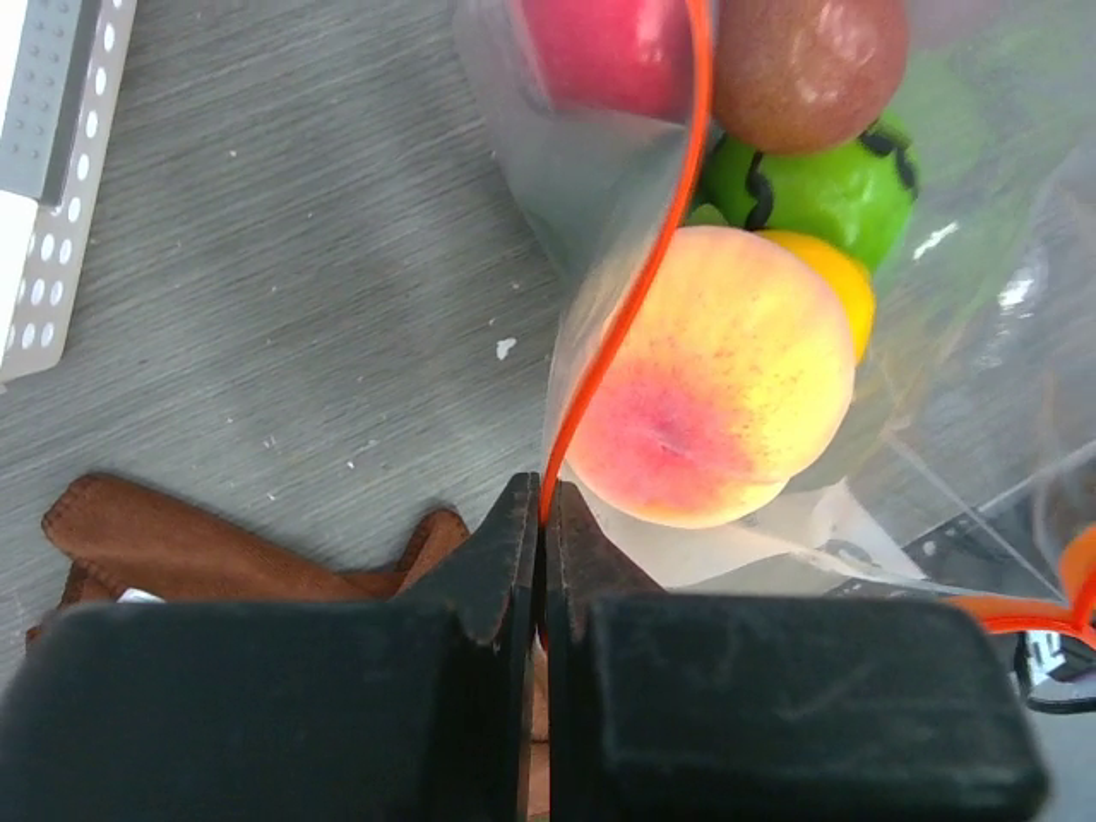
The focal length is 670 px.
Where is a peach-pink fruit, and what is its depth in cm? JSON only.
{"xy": [725, 394], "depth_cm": 14.9}
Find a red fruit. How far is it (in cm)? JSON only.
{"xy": [619, 55], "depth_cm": 20.5}
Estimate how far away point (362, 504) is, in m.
0.289
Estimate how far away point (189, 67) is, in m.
0.251
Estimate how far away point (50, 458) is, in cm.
25.5
